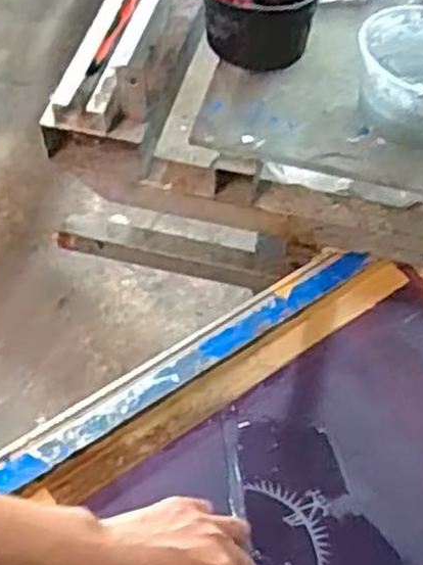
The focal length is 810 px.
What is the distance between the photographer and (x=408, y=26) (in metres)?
0.79

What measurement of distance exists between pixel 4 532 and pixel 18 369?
3.769 feet

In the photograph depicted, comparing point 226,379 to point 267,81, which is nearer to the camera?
point 226,379

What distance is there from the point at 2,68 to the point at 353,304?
1.47 metres

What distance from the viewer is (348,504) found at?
70.2cm

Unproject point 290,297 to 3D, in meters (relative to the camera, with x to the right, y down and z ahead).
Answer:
(0.077, 0.015, 0.789)

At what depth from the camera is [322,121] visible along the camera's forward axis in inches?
31.71

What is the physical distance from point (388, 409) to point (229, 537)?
0.25 meters

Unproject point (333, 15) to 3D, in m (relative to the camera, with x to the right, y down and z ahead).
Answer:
(0.134, -0.288, 0.897)

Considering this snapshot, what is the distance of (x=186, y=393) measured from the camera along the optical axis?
752 millimetres

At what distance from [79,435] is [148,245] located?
22.7 centimetres

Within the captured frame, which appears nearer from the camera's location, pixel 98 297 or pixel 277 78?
pixel 277 78

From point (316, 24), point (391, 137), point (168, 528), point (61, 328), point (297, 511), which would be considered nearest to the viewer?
point (168, 528)

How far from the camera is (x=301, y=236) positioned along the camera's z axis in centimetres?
81.6

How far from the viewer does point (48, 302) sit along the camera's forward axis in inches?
65.47

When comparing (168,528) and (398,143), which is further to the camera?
(398,143)

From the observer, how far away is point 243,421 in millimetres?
745

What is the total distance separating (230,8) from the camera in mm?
795

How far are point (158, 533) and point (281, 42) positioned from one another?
1.672ft

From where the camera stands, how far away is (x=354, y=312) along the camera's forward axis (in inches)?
31.96

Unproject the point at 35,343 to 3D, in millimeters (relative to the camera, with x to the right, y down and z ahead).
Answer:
(-337, 120, 1600)

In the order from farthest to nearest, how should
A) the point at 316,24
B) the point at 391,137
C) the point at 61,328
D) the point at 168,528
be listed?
the point at 61,328 → the point at 316,24 → the point at 391,137 → the point at 168,528

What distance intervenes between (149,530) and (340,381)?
28.3 cm
